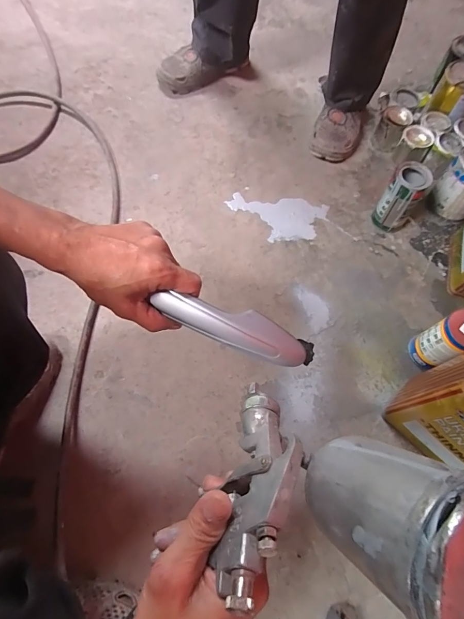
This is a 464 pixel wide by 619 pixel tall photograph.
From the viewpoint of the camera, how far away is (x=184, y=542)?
19.8 centimetres

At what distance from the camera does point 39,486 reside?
18.43 inches

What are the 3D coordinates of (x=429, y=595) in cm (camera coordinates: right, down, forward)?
(8.0, 11.6, 12.4)

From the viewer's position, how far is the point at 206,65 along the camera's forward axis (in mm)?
903

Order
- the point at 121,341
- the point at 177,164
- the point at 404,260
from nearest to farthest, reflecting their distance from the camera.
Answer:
the point at 121,341, the point at 404,260, the point at 177,164

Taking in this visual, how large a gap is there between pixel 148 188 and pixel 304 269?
1.345ft

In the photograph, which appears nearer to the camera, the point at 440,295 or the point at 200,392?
the point at 200,392

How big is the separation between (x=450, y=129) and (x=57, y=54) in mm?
1072

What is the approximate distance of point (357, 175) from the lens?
829mm

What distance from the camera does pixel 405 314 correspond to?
680mm

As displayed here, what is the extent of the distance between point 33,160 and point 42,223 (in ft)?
2.313

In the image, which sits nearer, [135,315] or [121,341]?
[135,315]

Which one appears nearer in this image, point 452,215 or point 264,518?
point 264,518

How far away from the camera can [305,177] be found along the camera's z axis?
2.692 feet

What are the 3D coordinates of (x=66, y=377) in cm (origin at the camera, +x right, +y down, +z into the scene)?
(-30.7, 12.9, 63.6)

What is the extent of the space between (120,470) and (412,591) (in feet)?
1.725

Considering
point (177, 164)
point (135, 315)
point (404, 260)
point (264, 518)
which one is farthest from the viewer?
point (177, 164)

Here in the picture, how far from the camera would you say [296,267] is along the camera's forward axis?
717mm

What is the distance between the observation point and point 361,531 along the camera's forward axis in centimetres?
16.3

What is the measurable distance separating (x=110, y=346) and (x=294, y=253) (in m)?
0.422

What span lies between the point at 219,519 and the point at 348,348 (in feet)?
1.685

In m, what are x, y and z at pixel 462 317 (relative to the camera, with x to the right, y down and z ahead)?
(0.384, 0.014, 0.536)

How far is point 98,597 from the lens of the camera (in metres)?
0.451
